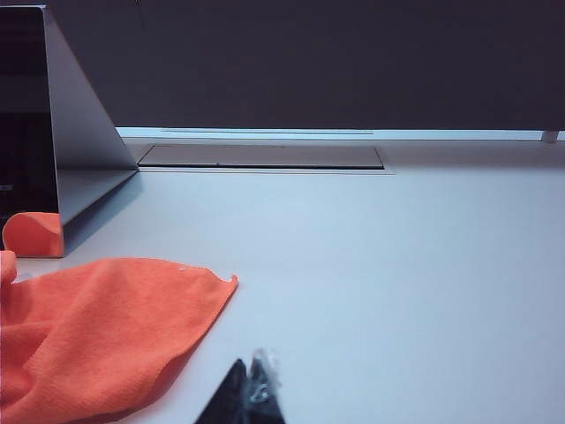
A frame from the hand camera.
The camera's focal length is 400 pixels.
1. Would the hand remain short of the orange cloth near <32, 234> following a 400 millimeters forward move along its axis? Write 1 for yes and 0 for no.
0
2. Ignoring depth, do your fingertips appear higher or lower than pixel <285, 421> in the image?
higher
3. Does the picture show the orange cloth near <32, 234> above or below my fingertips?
above
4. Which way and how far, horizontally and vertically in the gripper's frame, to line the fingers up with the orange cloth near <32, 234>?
left by 245 millimeters and down by 143 millimeters
